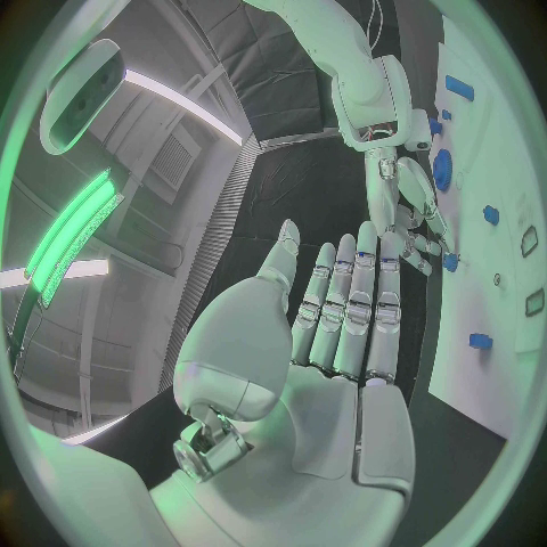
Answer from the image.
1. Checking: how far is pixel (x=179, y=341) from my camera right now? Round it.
Roughly 49 inches.
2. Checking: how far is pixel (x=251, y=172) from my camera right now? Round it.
Roughly 55 inches.
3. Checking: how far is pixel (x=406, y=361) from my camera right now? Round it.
Roughly 18 inches.
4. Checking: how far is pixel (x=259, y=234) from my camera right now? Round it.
Roughly 42 inches.
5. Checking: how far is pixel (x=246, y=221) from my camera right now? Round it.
Roughly 47 inches.
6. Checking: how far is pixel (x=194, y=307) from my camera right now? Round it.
Roughly 50 inches.
